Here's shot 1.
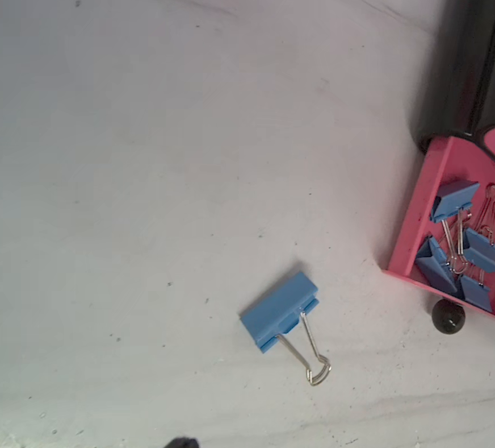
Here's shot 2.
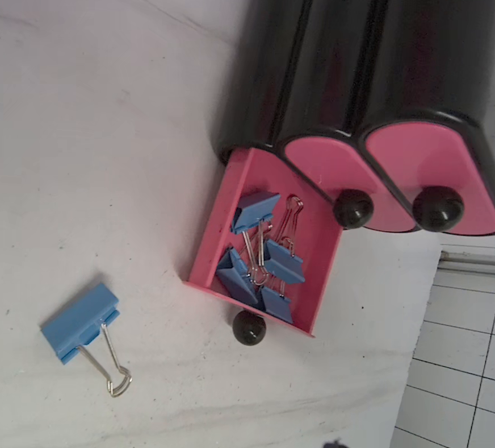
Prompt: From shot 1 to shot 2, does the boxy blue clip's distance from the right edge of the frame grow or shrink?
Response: grow

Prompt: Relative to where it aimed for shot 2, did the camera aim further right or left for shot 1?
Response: left

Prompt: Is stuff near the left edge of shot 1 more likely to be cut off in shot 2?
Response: yes

